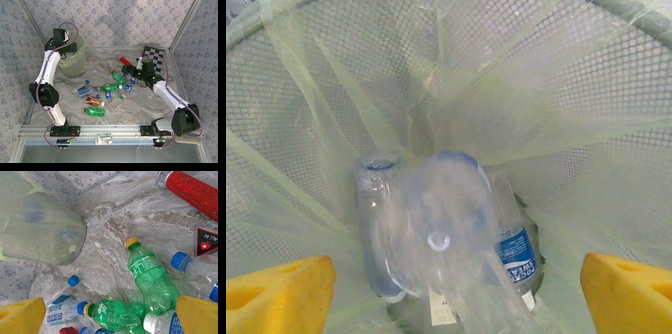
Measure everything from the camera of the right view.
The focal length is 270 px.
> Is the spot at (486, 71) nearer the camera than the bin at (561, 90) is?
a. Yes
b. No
b. No
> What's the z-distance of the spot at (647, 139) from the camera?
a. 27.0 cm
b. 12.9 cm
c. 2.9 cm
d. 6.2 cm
b. 12.9 cm
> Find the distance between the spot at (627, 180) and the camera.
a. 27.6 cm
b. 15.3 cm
b. 15.3 cm
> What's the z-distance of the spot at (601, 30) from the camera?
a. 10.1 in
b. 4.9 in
b. 4.9 in
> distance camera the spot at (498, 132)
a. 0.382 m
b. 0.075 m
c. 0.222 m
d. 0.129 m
c. 0.222 m
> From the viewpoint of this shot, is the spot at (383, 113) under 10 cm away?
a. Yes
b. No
b. No
